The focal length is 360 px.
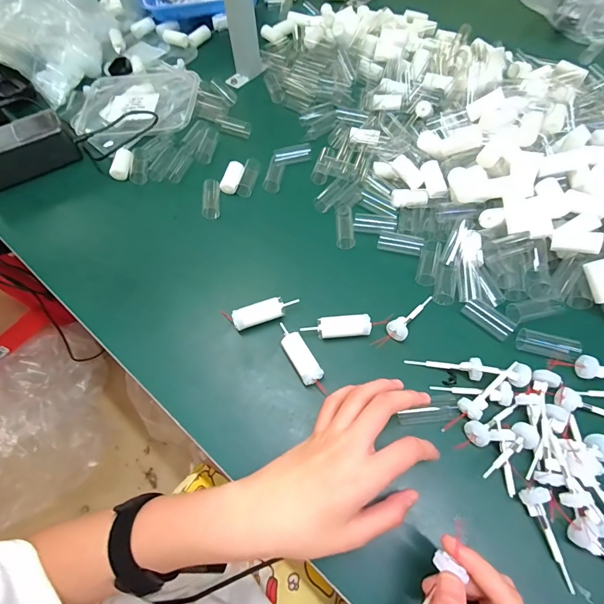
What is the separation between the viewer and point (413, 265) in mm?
397

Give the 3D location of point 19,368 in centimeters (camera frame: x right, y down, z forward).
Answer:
(-79.0, 18.7, 99.9)

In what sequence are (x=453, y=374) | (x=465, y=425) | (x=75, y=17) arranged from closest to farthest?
(x=465, y=425) < (x=453, y=374) < (x=75, y=17)

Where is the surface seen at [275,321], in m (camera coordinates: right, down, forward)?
(-0.027, 0.020, 0.363)

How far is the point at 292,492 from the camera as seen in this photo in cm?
23.4

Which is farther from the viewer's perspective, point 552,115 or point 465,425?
point 552,115

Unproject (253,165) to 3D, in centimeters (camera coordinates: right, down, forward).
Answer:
(-6.4, -17.9, 46.9)

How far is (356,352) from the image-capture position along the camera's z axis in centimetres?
35.4

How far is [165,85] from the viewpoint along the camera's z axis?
1.800ft

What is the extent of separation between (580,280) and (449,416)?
20.0 cm

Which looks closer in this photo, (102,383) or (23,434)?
(23,434)

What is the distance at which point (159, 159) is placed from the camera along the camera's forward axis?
0.49 metres

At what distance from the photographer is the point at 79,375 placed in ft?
3.42

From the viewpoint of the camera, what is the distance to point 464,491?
29.0cm

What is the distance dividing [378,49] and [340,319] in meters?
0.47

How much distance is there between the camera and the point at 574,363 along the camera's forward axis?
335mm

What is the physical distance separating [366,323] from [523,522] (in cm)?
19.9

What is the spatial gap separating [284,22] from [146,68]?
0.26 m

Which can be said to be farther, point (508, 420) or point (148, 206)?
point (148, 206)

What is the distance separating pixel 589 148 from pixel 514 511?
0.39 metres

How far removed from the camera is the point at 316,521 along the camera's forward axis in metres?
0.23

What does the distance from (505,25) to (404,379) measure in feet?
2.65

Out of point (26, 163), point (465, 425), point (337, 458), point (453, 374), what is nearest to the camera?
point (337, 458)
